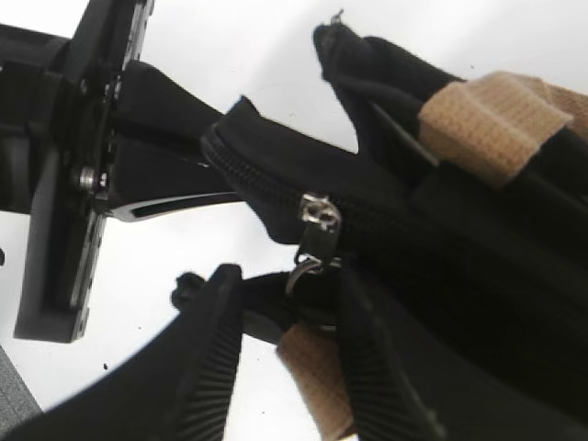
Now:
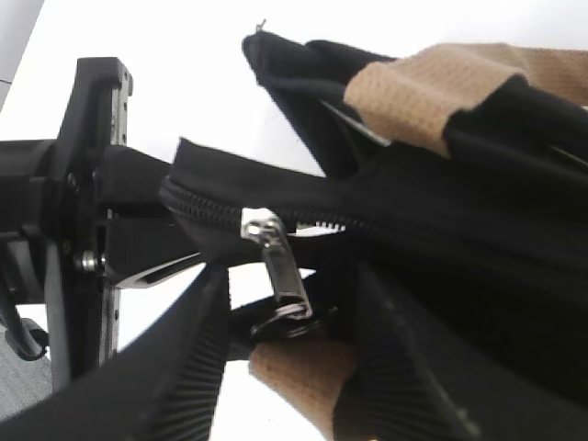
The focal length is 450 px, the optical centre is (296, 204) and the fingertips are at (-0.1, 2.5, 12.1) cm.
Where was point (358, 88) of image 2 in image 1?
[439, 107]
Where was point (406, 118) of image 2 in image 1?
[485, 149]
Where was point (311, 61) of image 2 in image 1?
[370, 60]
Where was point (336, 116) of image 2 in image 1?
[383, 119]
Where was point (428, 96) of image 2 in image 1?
[510, 132]
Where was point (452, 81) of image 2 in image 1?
[514, 116]
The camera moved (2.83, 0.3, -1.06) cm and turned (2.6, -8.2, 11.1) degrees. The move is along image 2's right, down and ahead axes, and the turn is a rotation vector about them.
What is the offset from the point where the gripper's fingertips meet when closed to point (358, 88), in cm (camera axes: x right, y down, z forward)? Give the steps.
In image 1: (439, 107)
Lens distortion: small
With the camera's turn undone = (439, 107) rotated by (-2.6, 8.2, -11.1) degrees = (491, 90)
Shift in x = 491 - 358 = 133 px
Pixels from centre = 491 - 296 = 195 px
Depth = (focal length · move right - pixels from centre · move ahead) / shift = (450 · 2.83 - 195 · (-1.06)) / 133 = (1273.5 - (-206.7)) / 133 = 1480.2 / 133 = 11.1 cm
Right of the camera = (x - centre x) · depth / focal length = (358 - 296) · 11.1 / 450 = 1.5 cm
Down from the camera = (y - centre y) · depth / focal length = (88 - 204) · 11.1 / 450 = -2.9 cm
Offset = (right, down, depth) - fingertips = (1.5, -2.9, 11.1) - (-0.1, 2.5, 12.1) = (1.6, -5.4, -1.0) cm
Is that point where the fingertips would close? no
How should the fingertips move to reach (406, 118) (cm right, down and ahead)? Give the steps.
In image 1: (485, 149)
Lens distortion: small
With the camera's turn undone = (485, 149) rotated by (-2.6, 8.2, -11.1) degrees = (551, 122)
Shift in x = 551 - 406 = 145 px
Pixels from centre = 551 - 296 = 255 px
Depth = (focal length · move right - pixels from centre · move ahead) / shift = (450 · 2.83 - 255 · (-1.06)) / 145 = (1273.5 - (-270.3)) / 145 = 1543.8 / 145 = 10.6 cm
Right of the camera = (x - centre x) · depth / focal length = (406 - 296) · 10.6 / 450 = 2.6 cm
Down from the camera = (y - centre y) · depth / focal length = (118 - 204) · 10.6 / 450 = -2.0 cm
Offset = (right, down, depth) - fingertips = (2.6, -2.0, 10.6) - (-0.1, 2.5, 12.1) = (2.7, -4.5, -1.5) cm
Is that point where the fingertips would close? no
